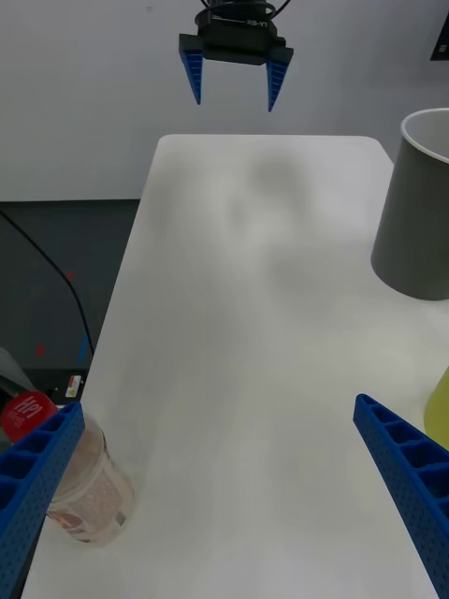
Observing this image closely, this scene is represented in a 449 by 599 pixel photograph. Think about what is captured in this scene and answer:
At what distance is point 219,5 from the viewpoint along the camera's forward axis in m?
0.52

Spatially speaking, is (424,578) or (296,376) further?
(296,376)

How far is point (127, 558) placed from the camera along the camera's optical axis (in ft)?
1.13

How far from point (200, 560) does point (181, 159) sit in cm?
83.5

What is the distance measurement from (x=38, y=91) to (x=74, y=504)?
6.517 feet

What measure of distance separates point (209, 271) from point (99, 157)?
1.64m

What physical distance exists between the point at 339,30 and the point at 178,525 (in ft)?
6.41

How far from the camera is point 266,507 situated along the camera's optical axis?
1.248 feet

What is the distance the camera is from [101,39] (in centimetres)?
157.7

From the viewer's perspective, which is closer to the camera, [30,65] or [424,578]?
[424,578]

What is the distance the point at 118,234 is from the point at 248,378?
167.5 centimetres

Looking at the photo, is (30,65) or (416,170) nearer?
(416,170)

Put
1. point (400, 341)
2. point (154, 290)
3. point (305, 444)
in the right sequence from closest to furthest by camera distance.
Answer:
point (305, 444) < point (400, 341) < point (154, 290)

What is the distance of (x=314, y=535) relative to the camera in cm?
36.4

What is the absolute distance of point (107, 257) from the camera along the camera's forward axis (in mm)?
1844

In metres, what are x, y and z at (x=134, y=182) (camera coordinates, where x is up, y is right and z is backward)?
(0.677, -0.490, -2.083)

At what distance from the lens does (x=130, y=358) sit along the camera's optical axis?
50.0 centimetres

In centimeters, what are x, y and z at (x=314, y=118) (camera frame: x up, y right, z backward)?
(93.7, 47.9, -185.9)

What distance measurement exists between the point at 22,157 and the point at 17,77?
0.40 metres

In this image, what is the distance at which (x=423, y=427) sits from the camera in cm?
44.2

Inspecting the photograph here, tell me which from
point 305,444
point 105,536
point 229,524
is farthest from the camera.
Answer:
point 305,444

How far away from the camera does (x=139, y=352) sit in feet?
1.67

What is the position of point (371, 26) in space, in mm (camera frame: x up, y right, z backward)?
(1202, 659, -1584)
